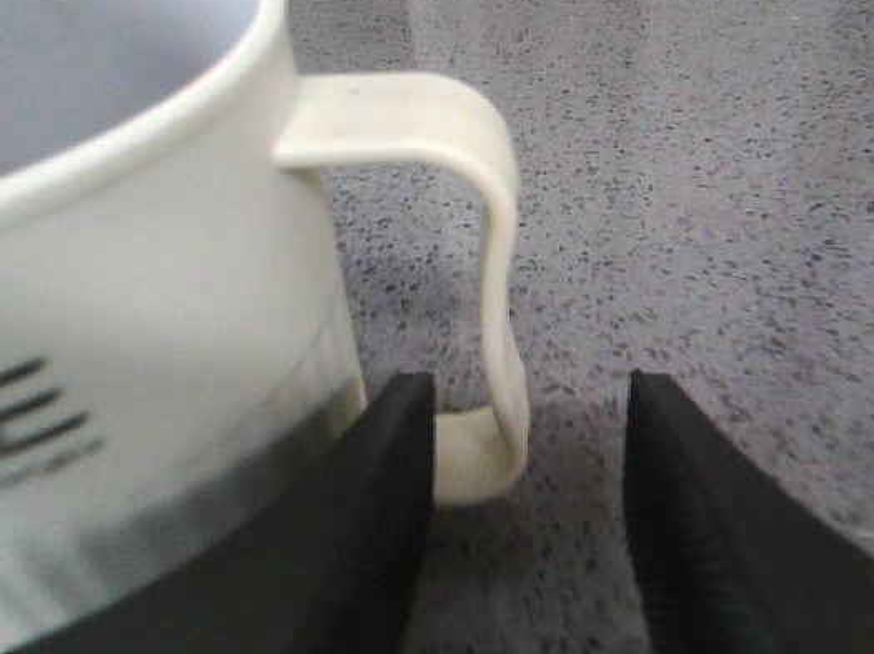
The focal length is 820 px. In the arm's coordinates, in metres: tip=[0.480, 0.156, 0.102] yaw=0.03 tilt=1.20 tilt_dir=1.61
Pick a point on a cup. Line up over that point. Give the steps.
Cup: at (178, 363)
Where the gripper would land: (557, 586)
Offset right in the image ≈ -0.039 m
Offset up in the image ≈ -0.008 m (as if seen from straight overhead; perspective puts the point's pixel above the landing spot)
Image right, in the arm's axes = (cos(yaw), sin(yaw)) = (cos(0.03), sin(0.03)) = (1.000, 0.030)
Image up, in the arm's axes = (-sin(yaw), cos(yaw)) = (-0.030, 1.000)
Move = offset right · image right + offset up · image up = -0.039 · (1.000, 0.030) + (-0.008) · (-0.030, 1.000) = (-0.039, -0.009) m
Goal = tip + move = (0.480, 0.156) + (-0.039, -0.009) = (0.441, 0.147) m
Length of the move = √((-0.039)² + (-0.009)²) = 0.040 m
Lined up to begin with (within 0.02 m)? 0.040 ≥ 0.02, so no
